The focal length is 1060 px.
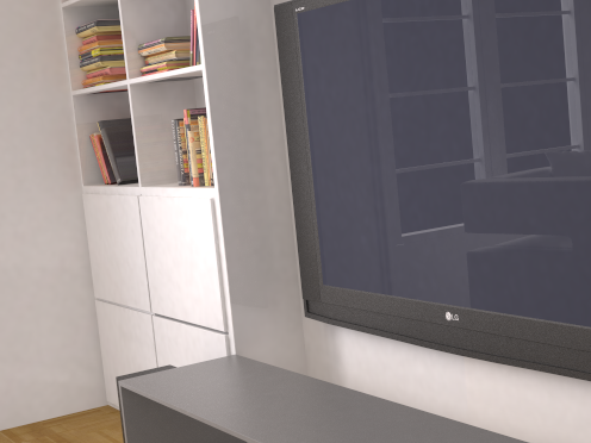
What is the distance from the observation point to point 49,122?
4.71m

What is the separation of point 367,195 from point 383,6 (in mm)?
575

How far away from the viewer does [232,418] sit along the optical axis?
2.89 meters

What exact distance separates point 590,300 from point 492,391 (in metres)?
0.58

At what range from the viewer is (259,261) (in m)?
3.73

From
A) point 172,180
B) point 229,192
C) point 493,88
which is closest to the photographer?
point 493,88

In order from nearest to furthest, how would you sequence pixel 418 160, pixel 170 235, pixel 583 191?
pixel 583 191 → pixel 418 160 → pixel 170 235

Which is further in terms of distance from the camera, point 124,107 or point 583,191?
point 124,107

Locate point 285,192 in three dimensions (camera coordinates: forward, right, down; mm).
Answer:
(3773, -36, -104)

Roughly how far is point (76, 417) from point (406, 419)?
2403 mm

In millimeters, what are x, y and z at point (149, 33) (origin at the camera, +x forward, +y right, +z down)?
(4211, -579, -745)

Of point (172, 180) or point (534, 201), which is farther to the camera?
point (172, 180)

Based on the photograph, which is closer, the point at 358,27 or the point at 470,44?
the point at 470,44

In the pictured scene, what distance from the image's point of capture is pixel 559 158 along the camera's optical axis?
8.27 ft

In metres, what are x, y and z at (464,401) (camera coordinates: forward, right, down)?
(3.09, 0.49, 0.53)

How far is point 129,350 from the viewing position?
179 inches

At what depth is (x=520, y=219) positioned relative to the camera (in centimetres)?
266

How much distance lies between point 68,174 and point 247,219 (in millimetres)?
1375

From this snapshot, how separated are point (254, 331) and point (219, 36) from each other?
103 cm

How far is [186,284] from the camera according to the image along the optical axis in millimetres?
3937

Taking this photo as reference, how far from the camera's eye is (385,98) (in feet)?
10.1

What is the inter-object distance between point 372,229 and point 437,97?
529 mm

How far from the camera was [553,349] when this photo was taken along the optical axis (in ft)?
8.67
